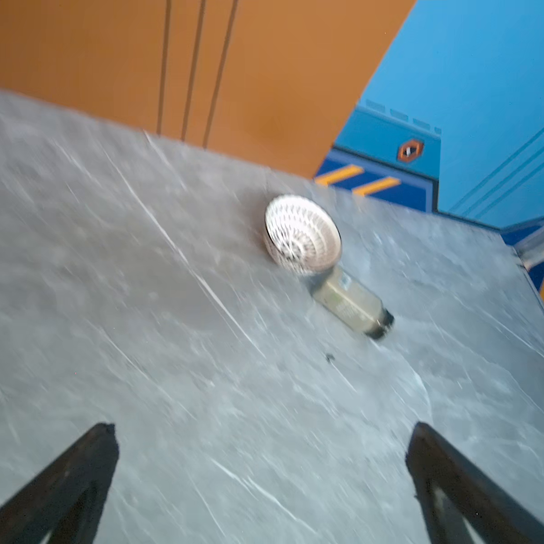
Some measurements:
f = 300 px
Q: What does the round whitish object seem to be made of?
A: It seems to be made of plastic.
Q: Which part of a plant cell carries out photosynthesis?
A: The chloroplast
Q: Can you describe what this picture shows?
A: A robot gripper is over a grey marble-patterned surface with a small white basket and a dark-capped bottle on it, next to orange and blue panels.
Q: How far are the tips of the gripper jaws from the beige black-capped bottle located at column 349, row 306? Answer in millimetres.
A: Approximately 329 mm.
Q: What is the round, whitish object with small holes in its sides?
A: A small basket
